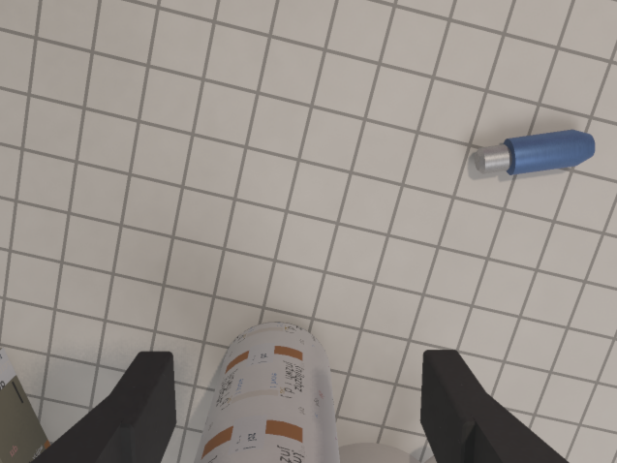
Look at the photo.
**Question:** Compute the depth of the plug at pixel x=537, y=152 in camera coordinates. Give it in millimetres. Answer in JSON.
**Answer:** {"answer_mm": 239}

**Question:** Quick one: the point at x=383, y=47 nearer the lens than the point at x=53, y=416? Answer in JSON.
**Answer:** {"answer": true}

**Question:** Tell me the distance between the camera and the point at x=52, y=262. Give it in millimetres. Answer in JSON.
**Answer:** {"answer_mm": 265}

**Question:** How far into the scene is the point at x=519, y=166, counting from the camera? Give it in millimetres. Answer in JSON.
**Answer:** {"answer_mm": 241}

